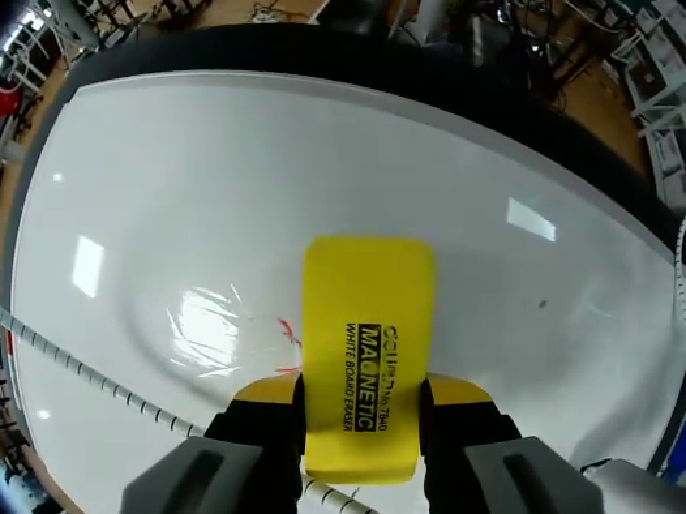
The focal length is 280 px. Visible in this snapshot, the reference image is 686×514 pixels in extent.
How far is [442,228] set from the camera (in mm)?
136

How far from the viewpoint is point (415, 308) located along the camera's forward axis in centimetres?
9.2

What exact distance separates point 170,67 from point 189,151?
0.363 ft

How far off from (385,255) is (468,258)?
6.5 centimetres

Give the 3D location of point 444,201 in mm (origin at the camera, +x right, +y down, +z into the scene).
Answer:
(54, -30, 138)

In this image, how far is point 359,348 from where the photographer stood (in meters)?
0.09

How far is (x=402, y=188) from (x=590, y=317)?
0.512 feet

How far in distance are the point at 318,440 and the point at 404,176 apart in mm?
132

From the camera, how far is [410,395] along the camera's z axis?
0.293 feet

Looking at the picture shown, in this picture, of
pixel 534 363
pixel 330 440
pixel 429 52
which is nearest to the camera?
pixel 330 440

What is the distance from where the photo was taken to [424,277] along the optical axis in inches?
3.68

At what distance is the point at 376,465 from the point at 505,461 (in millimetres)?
61

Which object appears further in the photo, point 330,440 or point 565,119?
point 565,119

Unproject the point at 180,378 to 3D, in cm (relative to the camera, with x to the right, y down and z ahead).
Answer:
(-9.8, 7.2, 13.2)

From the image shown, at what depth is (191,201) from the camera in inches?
5.66

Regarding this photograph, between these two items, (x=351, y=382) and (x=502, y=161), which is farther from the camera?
(x=502, y=161)

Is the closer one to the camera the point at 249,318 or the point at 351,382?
the point at 351,382

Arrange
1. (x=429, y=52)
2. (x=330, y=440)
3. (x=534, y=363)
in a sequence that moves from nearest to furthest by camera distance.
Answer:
(x=330, y=440)
(x=534, y=363)
(x=429, y=52)

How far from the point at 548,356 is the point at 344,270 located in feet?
0.46

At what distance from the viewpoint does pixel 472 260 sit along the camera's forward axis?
5.27 inches

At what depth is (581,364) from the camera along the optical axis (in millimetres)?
123

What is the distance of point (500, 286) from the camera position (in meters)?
0.13

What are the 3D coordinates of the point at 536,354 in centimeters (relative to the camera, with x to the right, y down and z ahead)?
(11.4, 5.8, 12.6)
